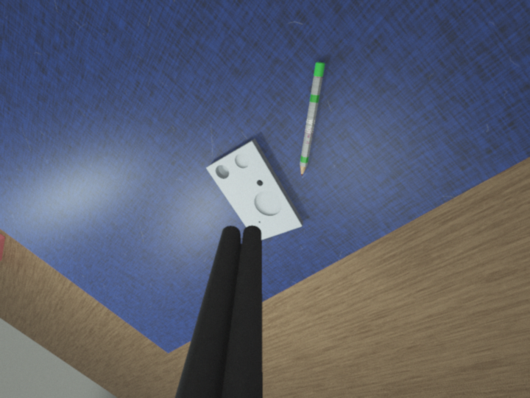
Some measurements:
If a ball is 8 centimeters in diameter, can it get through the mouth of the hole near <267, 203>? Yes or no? No
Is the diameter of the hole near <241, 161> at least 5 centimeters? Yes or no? No
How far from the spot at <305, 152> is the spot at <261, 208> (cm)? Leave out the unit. 12
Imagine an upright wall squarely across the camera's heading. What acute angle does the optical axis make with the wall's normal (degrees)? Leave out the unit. 58
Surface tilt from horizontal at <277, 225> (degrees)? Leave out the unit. 0
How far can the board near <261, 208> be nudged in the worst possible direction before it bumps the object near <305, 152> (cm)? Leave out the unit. 4
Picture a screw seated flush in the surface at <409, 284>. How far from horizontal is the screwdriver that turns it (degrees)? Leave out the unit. 90
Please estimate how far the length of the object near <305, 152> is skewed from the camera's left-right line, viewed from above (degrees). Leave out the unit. 86
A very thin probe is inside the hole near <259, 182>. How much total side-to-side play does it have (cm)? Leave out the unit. 1
